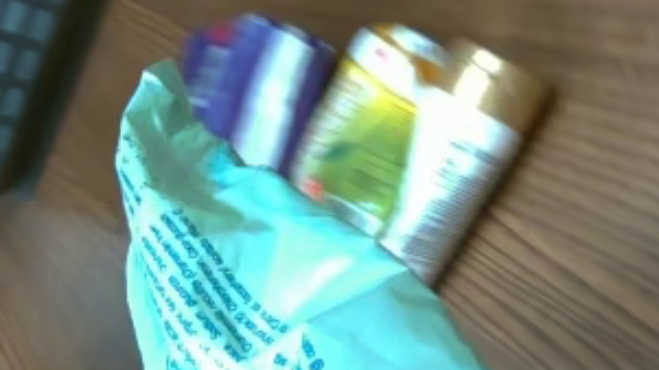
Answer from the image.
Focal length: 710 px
narrower than 0.5 inches, the gold cap at (493, 88)? Return a boolean. Answer: False
Give the depth of the gold cap at (493, 88) relative to the camera. [inches] Answer: 12.4
